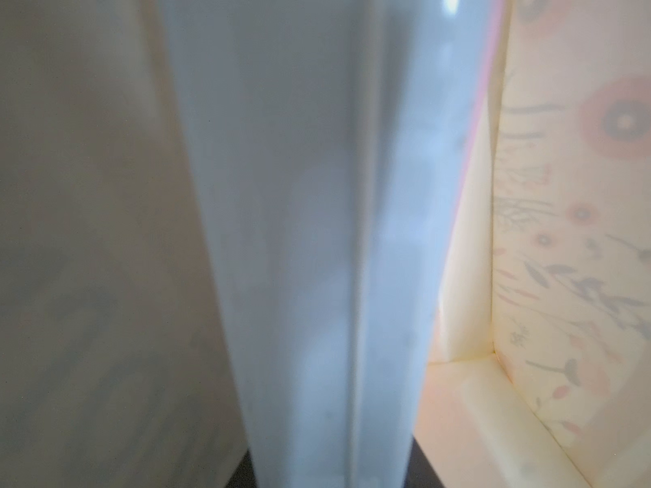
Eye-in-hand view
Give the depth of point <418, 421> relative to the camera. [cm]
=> The depth is 19.6cm.
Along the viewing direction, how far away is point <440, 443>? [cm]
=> Roughly 18.6cm.
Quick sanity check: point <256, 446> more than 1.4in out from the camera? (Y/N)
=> Y
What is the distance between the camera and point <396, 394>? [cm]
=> Maybe 7.1cm.
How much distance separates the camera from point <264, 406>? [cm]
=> About 7.1cm.
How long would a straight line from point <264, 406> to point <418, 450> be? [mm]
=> Around 41mm, point to point.
